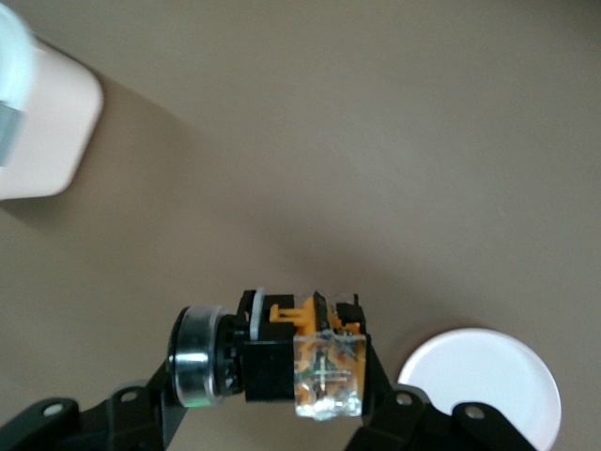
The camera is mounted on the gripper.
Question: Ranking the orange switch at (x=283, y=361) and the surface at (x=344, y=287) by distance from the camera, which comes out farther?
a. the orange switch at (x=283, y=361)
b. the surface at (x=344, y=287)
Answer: b

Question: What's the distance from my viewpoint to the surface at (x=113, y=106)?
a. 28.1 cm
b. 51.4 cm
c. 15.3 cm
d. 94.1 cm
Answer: b

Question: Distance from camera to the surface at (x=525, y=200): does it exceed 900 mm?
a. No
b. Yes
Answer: a

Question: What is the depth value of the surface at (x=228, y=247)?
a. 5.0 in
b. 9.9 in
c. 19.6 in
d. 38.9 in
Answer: c

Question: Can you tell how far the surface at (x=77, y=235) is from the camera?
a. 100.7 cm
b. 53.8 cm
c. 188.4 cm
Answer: b

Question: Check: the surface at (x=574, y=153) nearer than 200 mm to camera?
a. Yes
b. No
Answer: b

